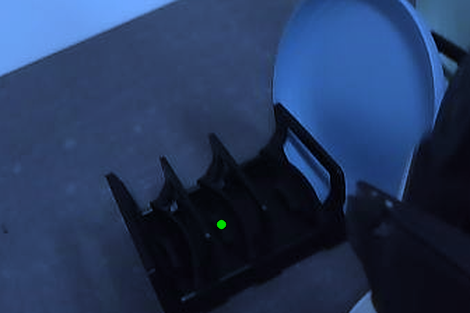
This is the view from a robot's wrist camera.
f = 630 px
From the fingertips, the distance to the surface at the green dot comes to 44.9 centimeters.
